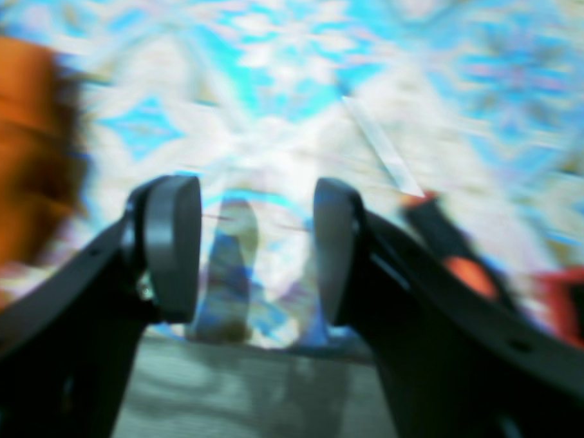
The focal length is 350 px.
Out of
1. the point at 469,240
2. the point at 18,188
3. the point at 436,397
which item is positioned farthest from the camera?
the point at 469,240

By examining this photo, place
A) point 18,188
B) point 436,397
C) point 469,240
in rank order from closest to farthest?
point 436,397 < point 18,188 < point 469,240

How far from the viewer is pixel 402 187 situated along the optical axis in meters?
0.19

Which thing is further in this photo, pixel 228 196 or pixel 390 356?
pixel 228 196

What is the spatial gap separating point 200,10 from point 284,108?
0.07m

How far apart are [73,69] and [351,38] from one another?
0.14 meters

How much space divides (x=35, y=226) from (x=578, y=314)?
0.845ft

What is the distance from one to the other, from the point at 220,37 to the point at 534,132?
0.572 feet

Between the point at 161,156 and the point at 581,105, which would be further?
the point at 581,105

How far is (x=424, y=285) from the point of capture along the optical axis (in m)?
0.07

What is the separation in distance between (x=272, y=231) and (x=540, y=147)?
6.01 inches

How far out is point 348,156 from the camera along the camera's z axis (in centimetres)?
18.2

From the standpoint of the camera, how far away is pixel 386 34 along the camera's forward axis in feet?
0.64

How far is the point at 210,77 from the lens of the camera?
17.2 cm

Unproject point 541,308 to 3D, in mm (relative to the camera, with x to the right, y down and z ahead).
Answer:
(124, 45, 193)

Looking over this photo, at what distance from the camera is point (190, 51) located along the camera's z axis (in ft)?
0.56

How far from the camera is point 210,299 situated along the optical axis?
0.16m

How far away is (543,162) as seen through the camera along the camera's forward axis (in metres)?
0.20

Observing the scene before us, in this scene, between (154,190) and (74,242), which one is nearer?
(154,190)

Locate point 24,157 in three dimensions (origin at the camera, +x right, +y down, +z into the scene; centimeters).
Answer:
(-10.9, -2.5, 13.1)

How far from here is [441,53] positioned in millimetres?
200

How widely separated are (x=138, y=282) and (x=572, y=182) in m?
0.23

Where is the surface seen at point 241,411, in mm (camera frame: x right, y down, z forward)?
(-23, 86, 155)
